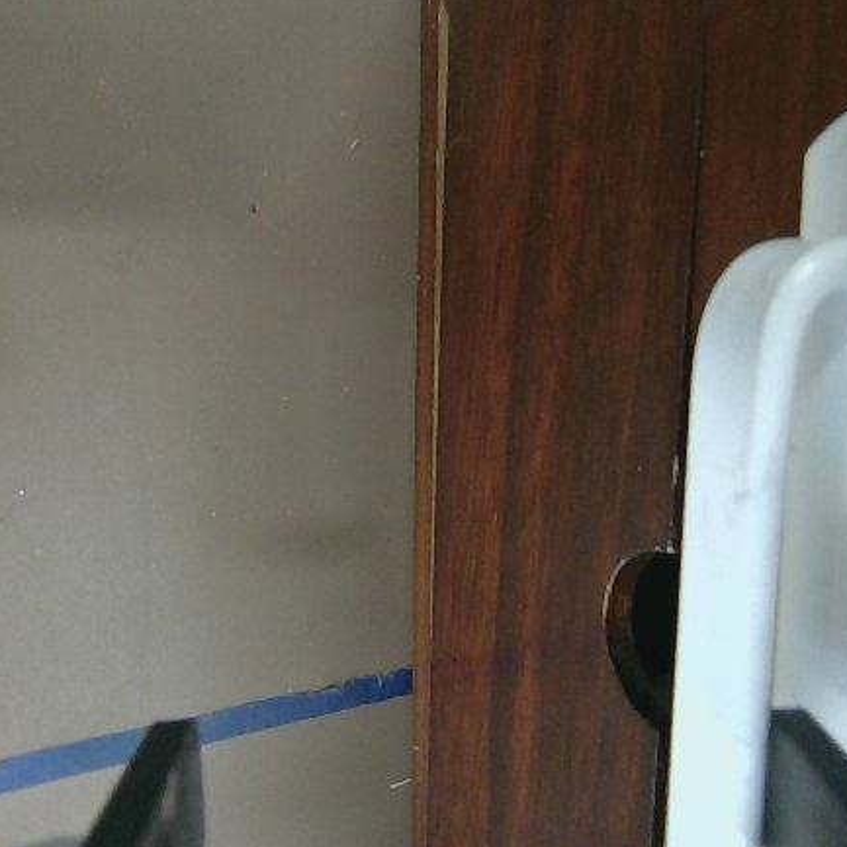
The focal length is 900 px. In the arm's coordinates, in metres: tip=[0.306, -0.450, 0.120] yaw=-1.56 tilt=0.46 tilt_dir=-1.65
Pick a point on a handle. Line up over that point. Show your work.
Handle: at (836, 335)
Where the gripper would land: (265, 545)
Gap right in the picture ≈ 0.049 m
Gap up in the picture ≈ 0.069 m
Picture right, in the arm's axes = (cos(yaw), sin(yaw)) = (cos(-1.56), sin(-1.56)) = (0.011, -1.000)
Picture up, in the arm's axes = (-sin(yaw), cos(yaw)) = (1.000, 0.011)
Move = gap right * picture right + gap up * picture up = 0.049 * (0.011, -1.000) + 0.069 * (1.000, 0.011) = (0.070, -0.048) m
New position = tip + move = (0.306, -0.450) + (0.070, -0.048) = (0.376, -0.498) m
Distance to move = sqrt(0.070^2 + (-0.048)^2) = 0.085 m
Lined up before moving (within 0.02 m)? 0.085 >= 0.02, so no
